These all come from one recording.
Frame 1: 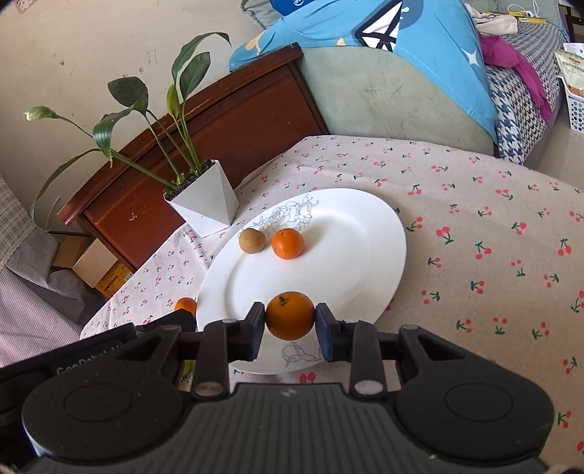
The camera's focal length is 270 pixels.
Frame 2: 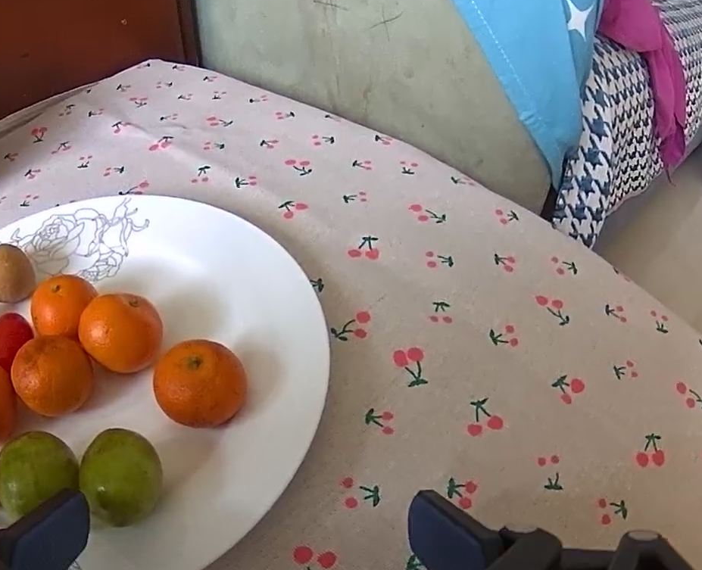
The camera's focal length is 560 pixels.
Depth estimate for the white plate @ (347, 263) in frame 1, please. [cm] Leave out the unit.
22.1
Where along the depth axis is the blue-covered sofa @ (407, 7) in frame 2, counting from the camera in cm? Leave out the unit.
32.3
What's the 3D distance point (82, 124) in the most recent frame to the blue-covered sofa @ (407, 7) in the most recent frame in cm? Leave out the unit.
23.5
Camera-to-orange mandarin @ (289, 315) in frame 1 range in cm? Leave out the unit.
12.8
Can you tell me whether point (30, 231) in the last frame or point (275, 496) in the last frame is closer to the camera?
point (275, 496) in the last frame
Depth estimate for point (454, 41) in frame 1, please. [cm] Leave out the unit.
19.3
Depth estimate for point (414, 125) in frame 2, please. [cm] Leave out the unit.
37.3
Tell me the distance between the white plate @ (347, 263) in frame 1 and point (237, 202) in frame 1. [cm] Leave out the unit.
23.8
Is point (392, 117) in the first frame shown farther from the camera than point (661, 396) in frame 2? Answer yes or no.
Yes.
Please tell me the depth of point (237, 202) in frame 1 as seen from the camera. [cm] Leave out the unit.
40.7
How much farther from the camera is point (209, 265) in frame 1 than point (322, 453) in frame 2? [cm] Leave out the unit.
12.7
